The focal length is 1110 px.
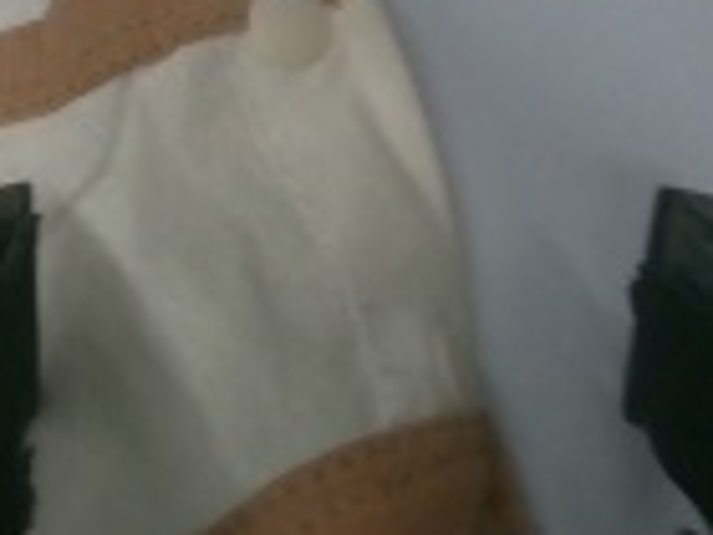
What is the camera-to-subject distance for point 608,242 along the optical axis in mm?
112

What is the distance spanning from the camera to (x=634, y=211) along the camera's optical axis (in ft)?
0.373

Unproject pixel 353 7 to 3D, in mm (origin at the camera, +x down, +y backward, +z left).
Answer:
(-27, -115, 1)

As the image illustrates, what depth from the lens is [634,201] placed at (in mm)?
114

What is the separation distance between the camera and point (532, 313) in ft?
0.358

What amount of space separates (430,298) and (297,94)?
0.023 meters

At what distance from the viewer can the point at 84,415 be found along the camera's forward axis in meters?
0.088

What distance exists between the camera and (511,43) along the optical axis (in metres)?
0.119

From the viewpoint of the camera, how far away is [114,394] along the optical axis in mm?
88

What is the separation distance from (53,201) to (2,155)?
0.059 ft

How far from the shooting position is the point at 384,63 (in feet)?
0.375

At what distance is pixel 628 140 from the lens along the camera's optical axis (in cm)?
11.6

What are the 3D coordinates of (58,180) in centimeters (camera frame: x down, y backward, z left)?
(-0.8, -10.1, 2.8)

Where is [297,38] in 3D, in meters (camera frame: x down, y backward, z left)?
(-0.023, -0.109, 0.006)
